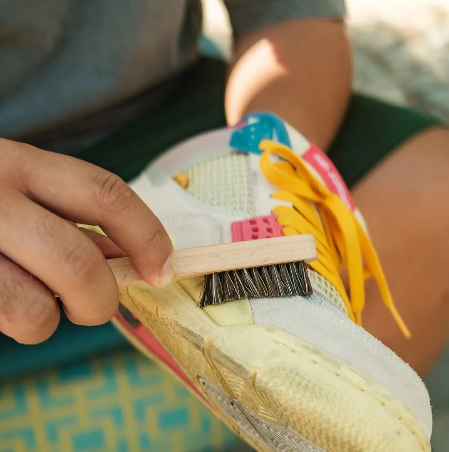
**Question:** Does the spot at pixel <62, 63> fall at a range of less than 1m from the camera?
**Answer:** Yes

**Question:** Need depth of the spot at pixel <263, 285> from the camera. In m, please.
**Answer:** 0.432m

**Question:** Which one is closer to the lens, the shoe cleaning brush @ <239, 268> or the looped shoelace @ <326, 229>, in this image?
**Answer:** The shoe cleaning brush

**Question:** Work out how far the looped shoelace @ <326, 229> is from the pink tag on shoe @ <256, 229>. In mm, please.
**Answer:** 79mm

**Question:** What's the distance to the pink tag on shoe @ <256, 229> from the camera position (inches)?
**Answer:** 18.3in

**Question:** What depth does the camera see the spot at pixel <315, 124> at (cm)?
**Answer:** 63.9cm

